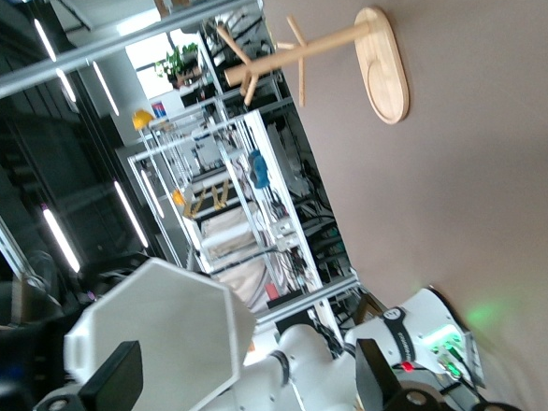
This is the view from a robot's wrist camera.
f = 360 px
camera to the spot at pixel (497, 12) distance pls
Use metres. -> 0.441
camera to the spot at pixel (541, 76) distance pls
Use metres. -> 0.417
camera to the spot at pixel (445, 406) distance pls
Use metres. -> 0.103
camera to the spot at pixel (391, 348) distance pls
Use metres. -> 0.856
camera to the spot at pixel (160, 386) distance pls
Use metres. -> 0.255
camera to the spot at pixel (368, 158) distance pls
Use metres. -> 0.989
